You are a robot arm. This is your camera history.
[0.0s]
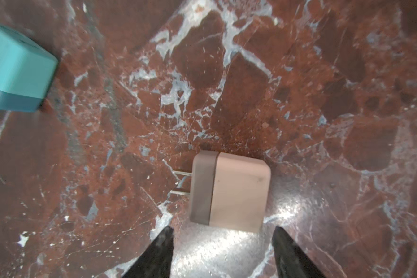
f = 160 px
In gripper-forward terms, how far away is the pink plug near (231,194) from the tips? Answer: Estimated 0.012 m.
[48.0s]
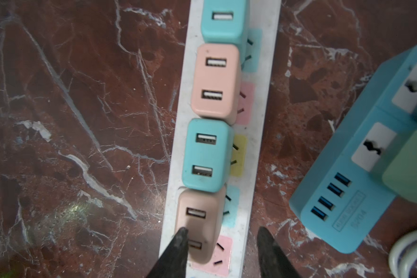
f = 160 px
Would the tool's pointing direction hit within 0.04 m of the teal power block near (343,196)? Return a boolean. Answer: False
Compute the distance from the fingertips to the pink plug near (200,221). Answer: The gap is 0.013 m.
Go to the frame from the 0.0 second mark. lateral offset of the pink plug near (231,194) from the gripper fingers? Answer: Maybe 0.007 m right.
